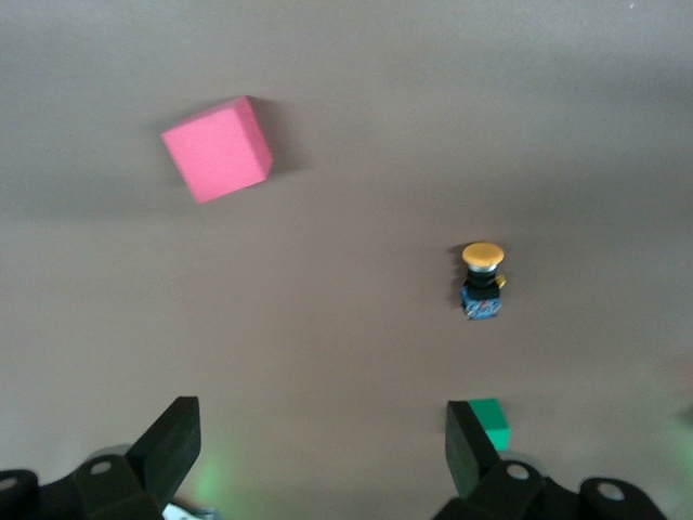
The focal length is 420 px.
If the gripper drifted off the pink cube near (x=220, y=152) and ended up over the green cube near (x=487, y=408), which way did it drift, left or right?
Answer: Right
With the camera turned upside down around its lens axis, which side of the green cube near (x=487, y=408) would the pink cube near (x=220, y=152) be on, right or left?
Answer: Right
In a depth map from this camera where larger values mean farther, would the green cube near (x=487, y=408) have a larger value than the pink cube near (x=220, y=152)?
Answer: Yes
